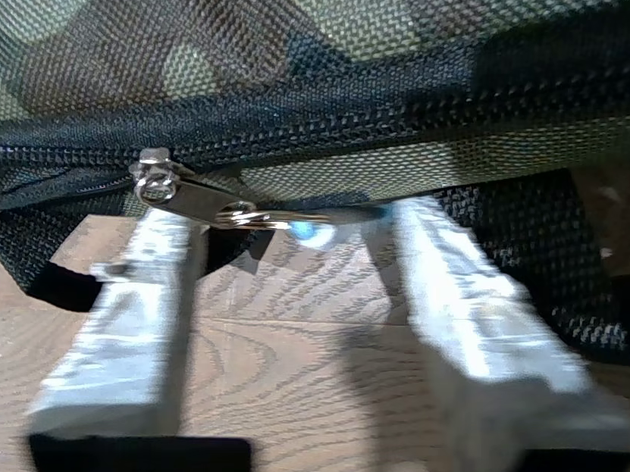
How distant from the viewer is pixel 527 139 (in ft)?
0.275

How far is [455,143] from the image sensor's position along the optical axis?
85 mm

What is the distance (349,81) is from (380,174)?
0.92 inches

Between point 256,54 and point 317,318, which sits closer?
point 256,54

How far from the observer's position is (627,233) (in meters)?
0.207

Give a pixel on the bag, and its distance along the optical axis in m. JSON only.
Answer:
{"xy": [153, 35], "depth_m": 0.083}

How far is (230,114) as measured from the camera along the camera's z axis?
8.4 centimetres

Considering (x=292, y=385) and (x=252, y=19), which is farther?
(x=292, y=385)

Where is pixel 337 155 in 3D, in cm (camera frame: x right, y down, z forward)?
(0.4, -1.4, 8.9)

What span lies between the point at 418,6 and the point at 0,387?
430 millimetres

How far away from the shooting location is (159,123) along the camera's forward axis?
87 mm

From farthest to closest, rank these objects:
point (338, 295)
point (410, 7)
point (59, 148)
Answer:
1. point (338, 295)
2. point (59, 148)
3. point (410, 7)

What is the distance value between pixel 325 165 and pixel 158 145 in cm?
3.1

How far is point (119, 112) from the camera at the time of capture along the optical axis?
0.088 m

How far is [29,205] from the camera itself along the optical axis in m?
0.126

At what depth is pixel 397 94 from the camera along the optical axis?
0.077 meters

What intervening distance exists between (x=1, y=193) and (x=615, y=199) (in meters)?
0.217

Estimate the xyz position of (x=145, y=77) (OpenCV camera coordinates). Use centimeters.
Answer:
(-3.1, -2.9, 8.5)
